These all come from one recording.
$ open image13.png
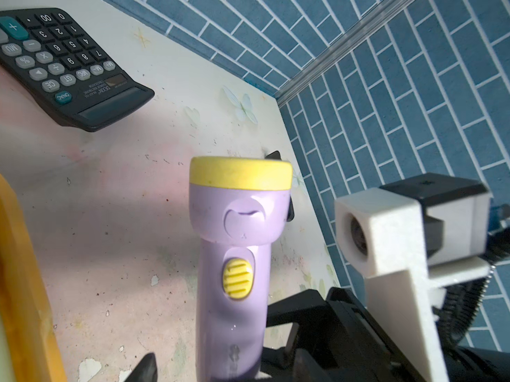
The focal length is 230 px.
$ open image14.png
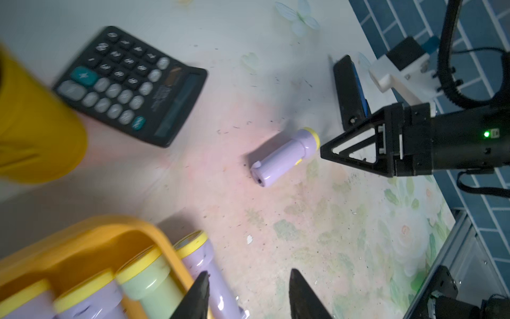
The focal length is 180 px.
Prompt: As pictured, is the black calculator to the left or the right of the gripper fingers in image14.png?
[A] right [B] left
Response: B

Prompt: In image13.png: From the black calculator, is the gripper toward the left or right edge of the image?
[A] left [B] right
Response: B

